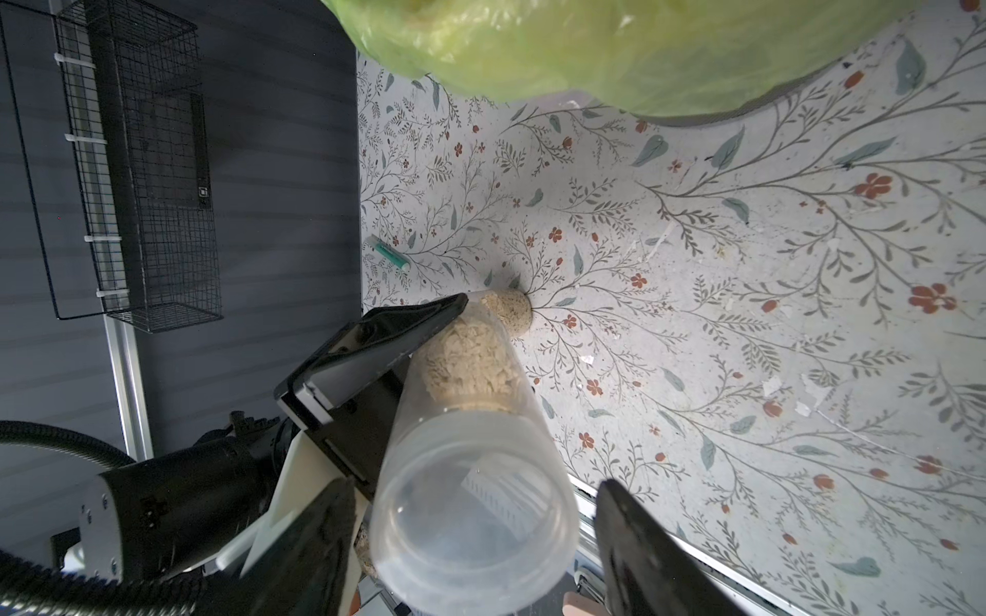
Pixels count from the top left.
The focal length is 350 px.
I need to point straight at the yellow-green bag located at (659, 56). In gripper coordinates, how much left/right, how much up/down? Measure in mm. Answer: right 52, up 103
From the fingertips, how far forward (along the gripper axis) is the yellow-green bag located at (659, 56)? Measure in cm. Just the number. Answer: 5.7
